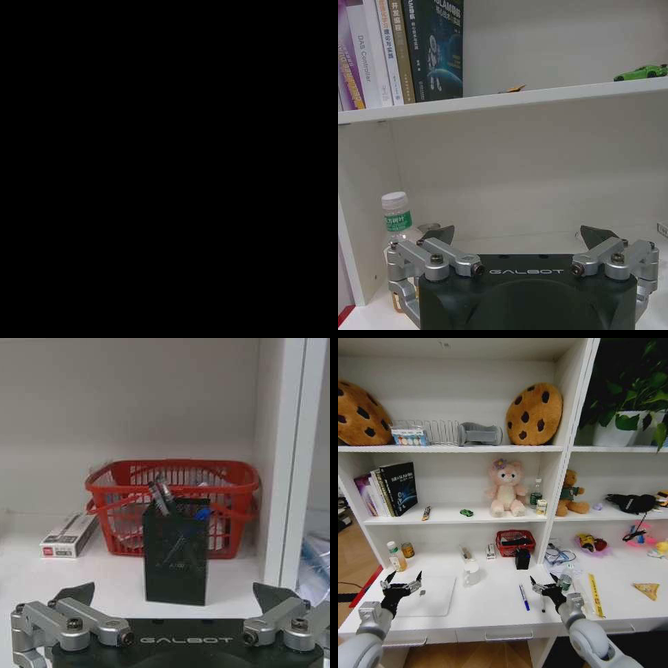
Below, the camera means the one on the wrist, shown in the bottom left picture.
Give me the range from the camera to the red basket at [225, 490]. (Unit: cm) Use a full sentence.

The camera is separated from the red basket at [225, 490] by 43.9 centimetres.

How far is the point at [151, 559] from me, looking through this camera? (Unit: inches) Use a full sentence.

Seen from the camera, the point at [151, 559] lies at a depth of 15.1 inches.

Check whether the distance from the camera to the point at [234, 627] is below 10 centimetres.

nope

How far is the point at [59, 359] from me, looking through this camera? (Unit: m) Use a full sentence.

The estimated depth of the point at [59, 359] from the camera is 0.589 metres.

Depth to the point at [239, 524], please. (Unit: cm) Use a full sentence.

In camera coordinates, the point at [239, 524] has a depth of 46.5 centimetres.

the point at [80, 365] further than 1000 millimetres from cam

nope

